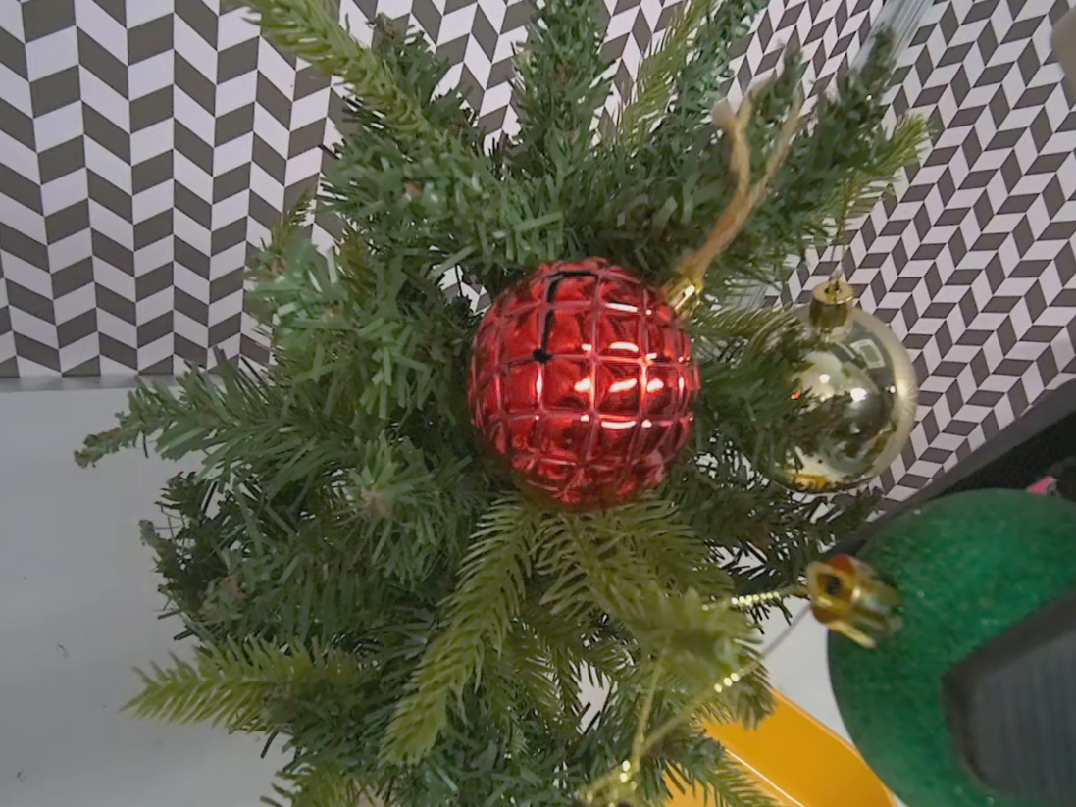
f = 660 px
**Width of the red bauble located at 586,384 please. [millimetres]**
52 millimeters.

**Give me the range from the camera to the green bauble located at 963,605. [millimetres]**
99 millimeters.

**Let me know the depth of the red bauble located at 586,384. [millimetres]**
145 millimeters.

